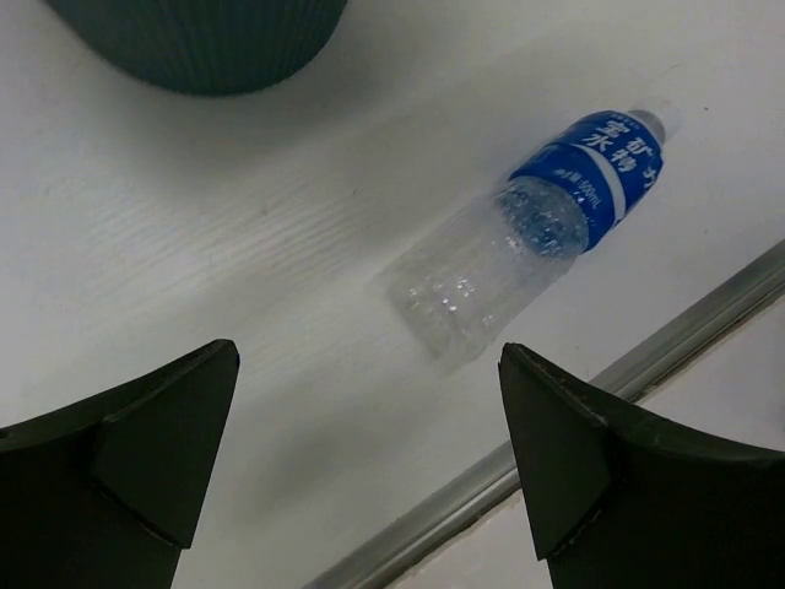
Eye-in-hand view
Relative to where the hand is now, is the bottle at pixel x=475, y=273 left or right?
a) left b) right
-> b) right
Quick check: fingertips to the bottle at pixel x=475, y=273, along the approach axis, how far?
a) 58 millimeters b) 28 millimeters c) 120 millimeters d) 249 millimeters
-> c) 120 millimeters
